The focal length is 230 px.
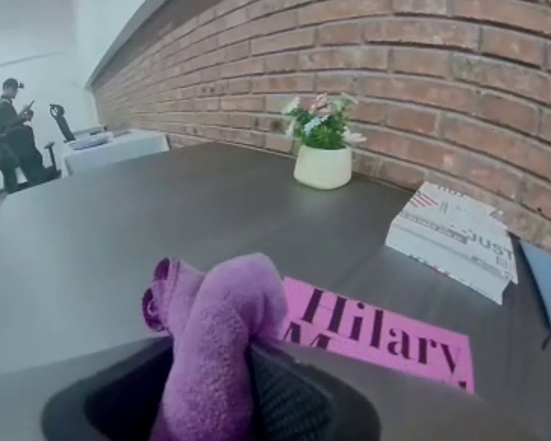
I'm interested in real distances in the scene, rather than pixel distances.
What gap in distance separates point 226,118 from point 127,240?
0.698 metres

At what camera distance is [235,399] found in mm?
79

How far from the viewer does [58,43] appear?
1985 mm

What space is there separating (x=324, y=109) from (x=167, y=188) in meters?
0.357

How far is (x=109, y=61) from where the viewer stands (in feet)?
5.097

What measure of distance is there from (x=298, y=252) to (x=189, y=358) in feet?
0.713

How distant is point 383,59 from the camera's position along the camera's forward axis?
1.421 feet

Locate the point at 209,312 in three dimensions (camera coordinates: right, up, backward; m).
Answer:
(-0.028, -0.042, -0.094)

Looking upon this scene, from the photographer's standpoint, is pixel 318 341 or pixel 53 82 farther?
pixel 53 82

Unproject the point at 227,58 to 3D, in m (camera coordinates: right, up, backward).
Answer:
(-0.139, 0.578, -0.708)

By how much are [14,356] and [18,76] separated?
4.548 metres

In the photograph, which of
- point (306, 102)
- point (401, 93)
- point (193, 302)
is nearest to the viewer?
point (193, 302)

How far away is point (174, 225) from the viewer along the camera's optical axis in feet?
1.047

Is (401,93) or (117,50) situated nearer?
(401,93)

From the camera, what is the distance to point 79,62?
7.585 feet

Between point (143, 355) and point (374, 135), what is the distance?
0.576 m

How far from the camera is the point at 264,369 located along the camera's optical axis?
0.085m

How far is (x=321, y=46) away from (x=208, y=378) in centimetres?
66.4

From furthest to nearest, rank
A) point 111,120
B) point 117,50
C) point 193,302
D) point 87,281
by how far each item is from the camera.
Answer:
point 111,120, point 117,50, point 87,281, point 193,302

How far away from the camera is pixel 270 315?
112mm

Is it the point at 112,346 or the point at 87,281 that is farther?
the point at 87,281

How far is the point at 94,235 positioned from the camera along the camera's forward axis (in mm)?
275

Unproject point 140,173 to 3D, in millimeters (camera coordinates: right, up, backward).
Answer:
(-353, 131, -529)
